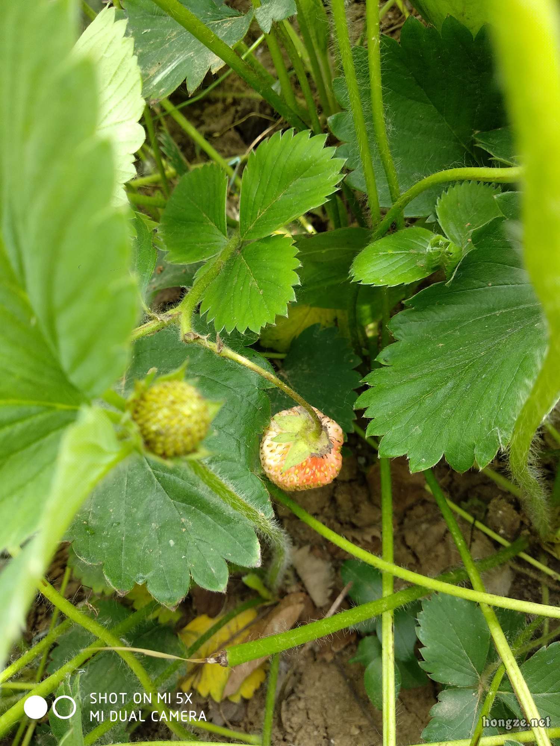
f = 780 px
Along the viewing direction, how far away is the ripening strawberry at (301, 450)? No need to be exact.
0.23 meters
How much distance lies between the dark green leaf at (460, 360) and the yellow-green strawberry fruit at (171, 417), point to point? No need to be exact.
0.11 meters
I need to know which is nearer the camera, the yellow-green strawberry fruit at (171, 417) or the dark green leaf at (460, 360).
the yellow-green strawberry fruit
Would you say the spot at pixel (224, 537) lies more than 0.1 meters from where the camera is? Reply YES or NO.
YES
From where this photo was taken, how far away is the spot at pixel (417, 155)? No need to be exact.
0.26 meters
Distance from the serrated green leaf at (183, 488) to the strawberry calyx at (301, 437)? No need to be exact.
0.04 meters
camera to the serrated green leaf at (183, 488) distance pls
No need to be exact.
0.23 meters
